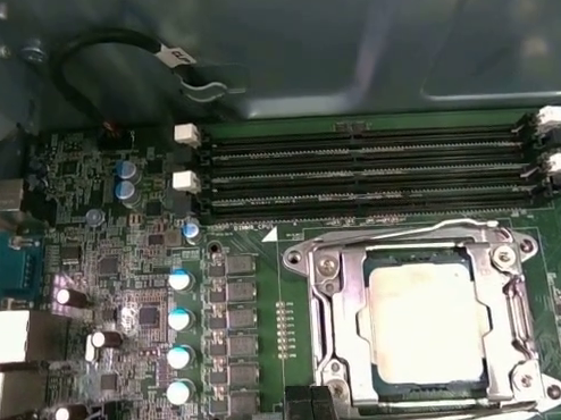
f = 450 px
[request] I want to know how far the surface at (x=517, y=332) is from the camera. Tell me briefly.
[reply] Along the camera's viewing axis, the surface at (x=517, y=332) is 16.6cm out.
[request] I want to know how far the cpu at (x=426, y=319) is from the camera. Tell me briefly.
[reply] Along the camera's viewing axis, the cpu at (x=426, y=319) is 16.5cm out.
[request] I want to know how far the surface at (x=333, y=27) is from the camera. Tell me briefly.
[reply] Along the camera's viewing axis, the surface at (x=333, y=27) is 15.1cm out.
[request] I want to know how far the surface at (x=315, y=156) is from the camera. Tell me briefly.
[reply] Along the camera's viewing axis, the surface at (x=315, y=156) is 19.2cm out.
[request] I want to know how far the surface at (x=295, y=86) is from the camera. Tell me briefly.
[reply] Along the camera's viewing axis, the surface at (x=295, y=86) is 18.4cm out.
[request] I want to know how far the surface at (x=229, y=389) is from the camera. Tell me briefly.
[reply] Along the camera's viewing axis, the surface at (x=229, y=389) is 16.5cm out.
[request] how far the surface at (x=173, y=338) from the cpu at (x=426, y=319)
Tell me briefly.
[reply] The Euclidean distance from the surface at (x=173, y=338) to the cpu at (x=426, y=319) measures 9.6cm.
